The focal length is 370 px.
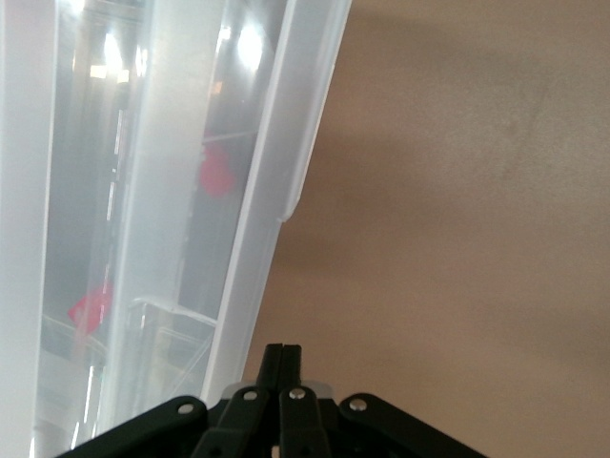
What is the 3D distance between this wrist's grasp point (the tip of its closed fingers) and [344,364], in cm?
17.9

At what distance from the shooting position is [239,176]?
0.265m

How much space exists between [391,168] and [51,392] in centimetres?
28.6

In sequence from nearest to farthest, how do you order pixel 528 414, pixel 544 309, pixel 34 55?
1. pixel 34 55
2. pixel 544 309
3. pixel 528 414

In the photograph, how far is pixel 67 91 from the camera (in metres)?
0.223

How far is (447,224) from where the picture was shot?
280 millimetres

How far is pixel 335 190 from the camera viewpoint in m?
0.293

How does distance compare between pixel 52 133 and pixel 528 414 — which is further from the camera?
pixel 528 414

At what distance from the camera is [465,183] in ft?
0.885

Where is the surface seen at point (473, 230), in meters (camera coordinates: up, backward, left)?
(0.000, -0.276, -0.125)

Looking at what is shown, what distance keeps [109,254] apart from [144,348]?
70 millimetres

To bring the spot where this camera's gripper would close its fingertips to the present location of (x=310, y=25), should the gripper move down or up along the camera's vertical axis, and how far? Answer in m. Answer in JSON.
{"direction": "up", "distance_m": 0.137}

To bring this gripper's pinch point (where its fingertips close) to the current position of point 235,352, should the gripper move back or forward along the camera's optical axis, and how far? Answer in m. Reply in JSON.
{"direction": "forward", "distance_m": 0.019}

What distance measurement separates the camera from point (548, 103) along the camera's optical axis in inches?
9.69

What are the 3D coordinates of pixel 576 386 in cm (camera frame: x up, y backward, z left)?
(-12.2, -28.5, -20.9)

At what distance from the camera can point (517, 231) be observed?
10.60 inches

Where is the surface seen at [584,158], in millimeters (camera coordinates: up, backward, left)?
(49, -249, -189)

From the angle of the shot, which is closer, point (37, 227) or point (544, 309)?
point (37, 227)

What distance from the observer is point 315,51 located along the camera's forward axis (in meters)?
0.143

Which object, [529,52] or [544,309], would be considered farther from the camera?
[544,309]

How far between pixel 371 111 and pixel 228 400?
0.731 ft

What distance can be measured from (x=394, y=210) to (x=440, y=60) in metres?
0.110

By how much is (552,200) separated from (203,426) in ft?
0.873

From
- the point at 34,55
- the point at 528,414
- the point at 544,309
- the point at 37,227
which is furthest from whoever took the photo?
the point at 528,414

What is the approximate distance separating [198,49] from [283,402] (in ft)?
0.679

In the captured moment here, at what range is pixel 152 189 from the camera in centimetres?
24.0

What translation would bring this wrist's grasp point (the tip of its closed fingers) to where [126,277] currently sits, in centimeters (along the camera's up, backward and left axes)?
(2.8, -8.4, 11.1)
